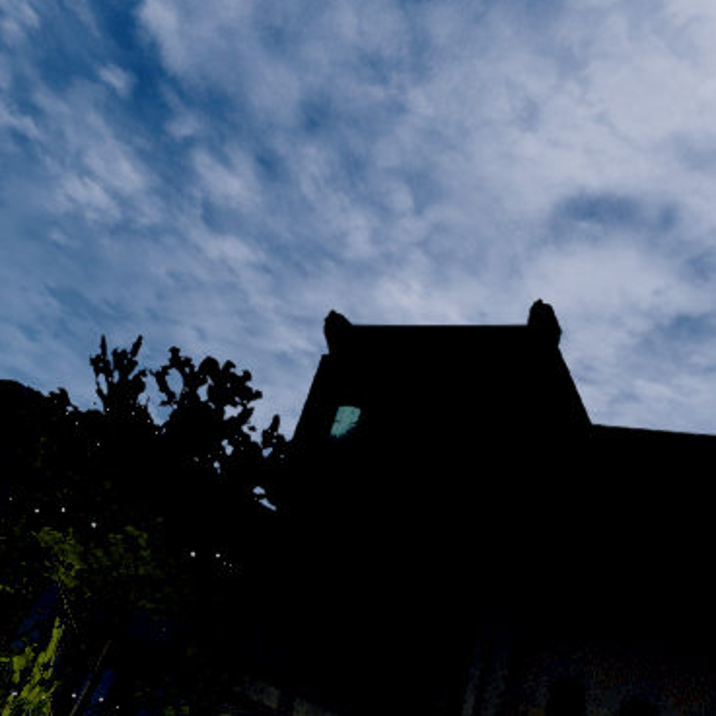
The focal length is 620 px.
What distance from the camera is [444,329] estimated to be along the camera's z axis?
13.3 meters

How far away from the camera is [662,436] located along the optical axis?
1029 cm

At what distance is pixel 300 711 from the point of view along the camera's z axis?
10.9 metres

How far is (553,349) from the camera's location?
1242 cm

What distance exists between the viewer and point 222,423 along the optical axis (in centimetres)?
1012

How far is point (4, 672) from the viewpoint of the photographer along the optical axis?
861 centimetres
